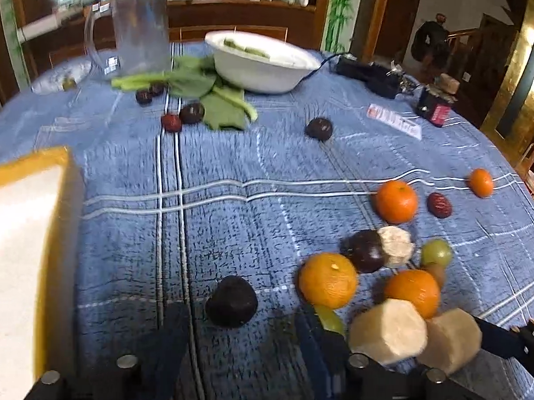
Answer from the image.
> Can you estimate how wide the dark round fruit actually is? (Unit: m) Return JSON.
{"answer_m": 0.028}
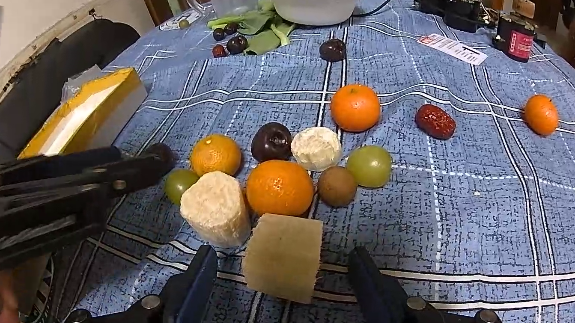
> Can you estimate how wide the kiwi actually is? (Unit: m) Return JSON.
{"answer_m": 0.021}
